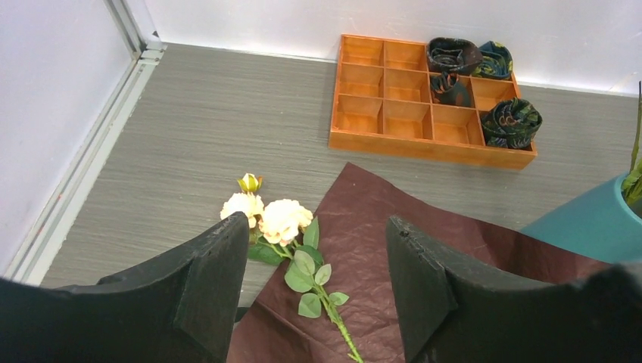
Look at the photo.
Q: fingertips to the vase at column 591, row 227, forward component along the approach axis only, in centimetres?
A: 9.5 centimetres.
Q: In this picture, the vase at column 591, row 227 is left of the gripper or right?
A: Right.
